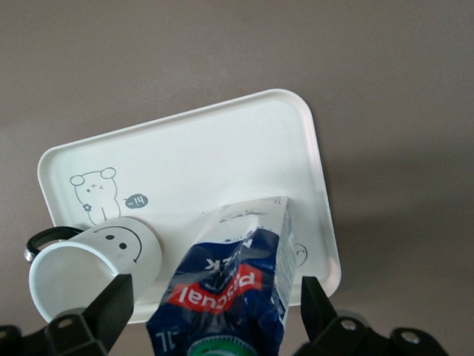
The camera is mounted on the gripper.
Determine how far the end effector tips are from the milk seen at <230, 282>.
The fingertips are 0.9 in from the milk seen at <230, 282>.

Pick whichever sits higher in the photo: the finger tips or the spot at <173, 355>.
In the photo, the finger tips appear higher than the spot at <173, 355>.

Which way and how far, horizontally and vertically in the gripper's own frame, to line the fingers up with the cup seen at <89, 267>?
The alignment correction needed for the cup seen at <89, 267> in the gripper frame is 6.1 in to the left and 2.2 in down.

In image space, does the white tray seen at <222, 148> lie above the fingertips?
Yes.

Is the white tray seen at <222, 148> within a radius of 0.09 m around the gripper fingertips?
no

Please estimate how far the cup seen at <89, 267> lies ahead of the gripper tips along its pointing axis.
I'd say 5.8 in.

